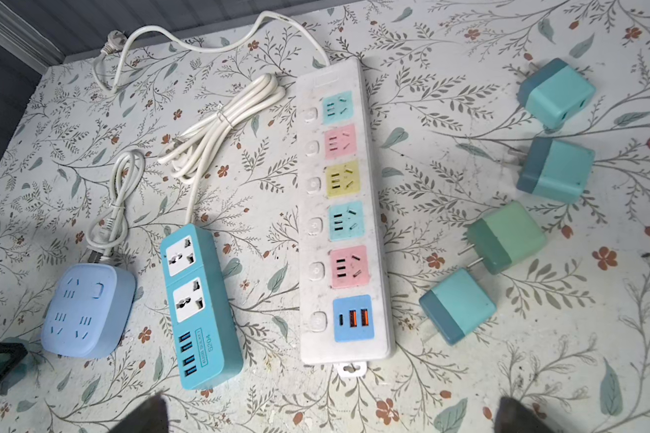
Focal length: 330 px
Prompt: If the picture were mirrored top-to-bottom, would the teal power strip then sit nearer the bottom edge than the teal plug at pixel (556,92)?
Response: No.

Prompt: With pixel x growing to the right, is the x of the teal plug minus the x of the teal power strip positive or negative?
Response: Positive.

Prompt: Measuring in pixels up from the bottom edge of the photo, is the teal plug at a greater height than the teal power strip?
Response: Yes.

Prompt: A sideways reach starts at the teal power strip and ends at the teal plug. Which image direction is that, left or right?
Response: Right.

